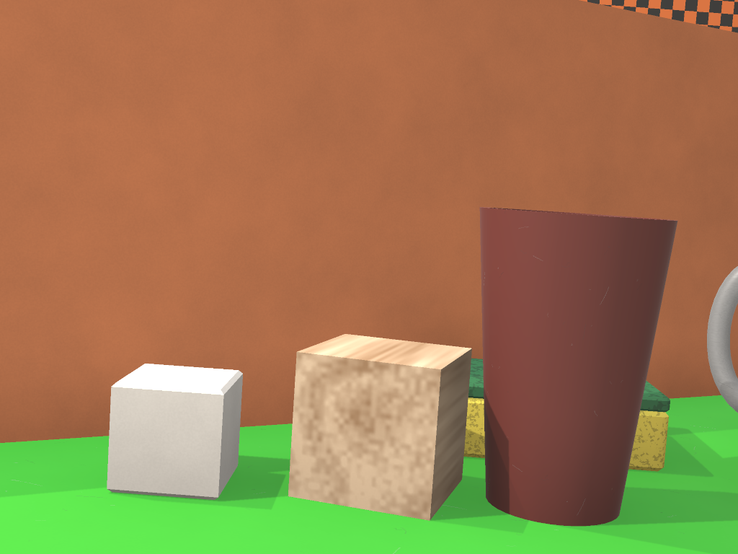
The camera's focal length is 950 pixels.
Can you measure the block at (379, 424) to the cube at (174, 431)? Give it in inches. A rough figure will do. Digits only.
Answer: 3
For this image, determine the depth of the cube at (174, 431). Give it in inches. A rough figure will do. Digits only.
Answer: 13
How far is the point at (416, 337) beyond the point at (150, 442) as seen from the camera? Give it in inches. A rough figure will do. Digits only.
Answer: 6
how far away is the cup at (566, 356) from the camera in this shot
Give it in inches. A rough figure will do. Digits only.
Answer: 13
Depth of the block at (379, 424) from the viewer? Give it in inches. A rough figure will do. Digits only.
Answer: 13
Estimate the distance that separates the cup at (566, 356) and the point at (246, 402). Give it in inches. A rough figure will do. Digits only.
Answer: 7
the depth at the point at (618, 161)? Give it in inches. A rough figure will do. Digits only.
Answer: 21
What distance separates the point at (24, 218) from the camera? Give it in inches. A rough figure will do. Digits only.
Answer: 15
